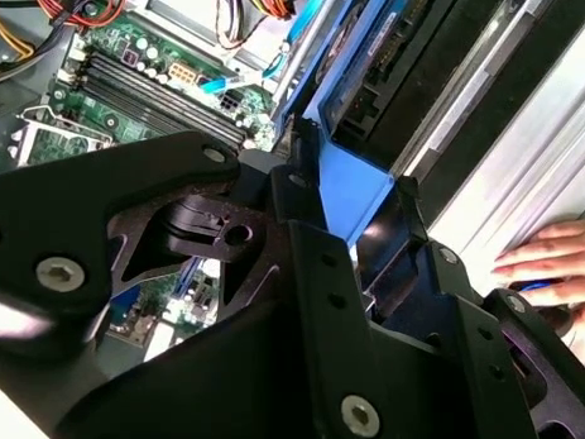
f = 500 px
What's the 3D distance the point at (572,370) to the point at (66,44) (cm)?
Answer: 40 centimetres
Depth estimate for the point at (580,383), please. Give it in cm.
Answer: 10 centimetres
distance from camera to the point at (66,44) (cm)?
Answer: 38 centimetres
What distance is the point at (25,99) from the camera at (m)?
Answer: 0.39 metres
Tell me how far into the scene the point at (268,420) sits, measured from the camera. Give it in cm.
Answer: 7 centimetres
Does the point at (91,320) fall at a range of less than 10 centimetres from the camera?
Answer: Yes
